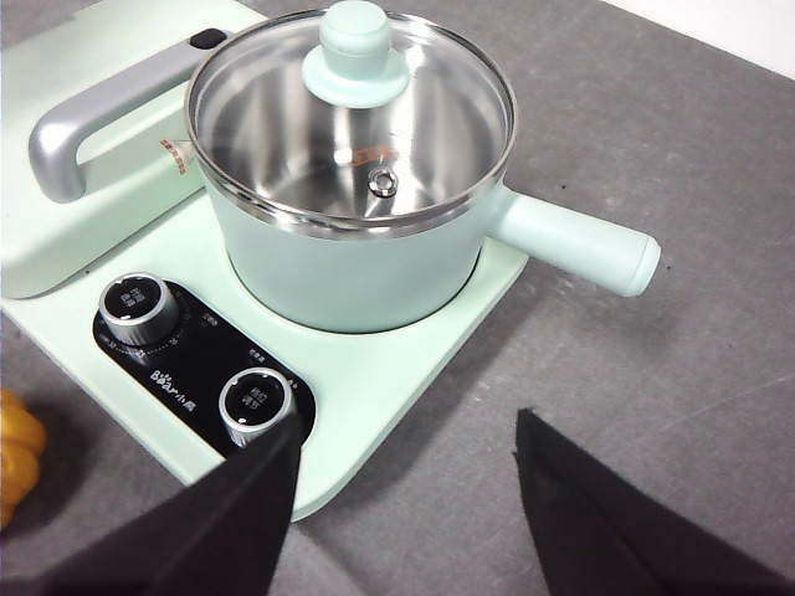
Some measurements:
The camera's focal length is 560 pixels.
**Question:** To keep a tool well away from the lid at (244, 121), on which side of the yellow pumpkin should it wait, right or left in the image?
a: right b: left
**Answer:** b: left

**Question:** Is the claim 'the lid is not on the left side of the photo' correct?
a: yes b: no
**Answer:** b: no

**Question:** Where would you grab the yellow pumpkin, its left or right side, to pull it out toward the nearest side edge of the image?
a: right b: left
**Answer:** b: left

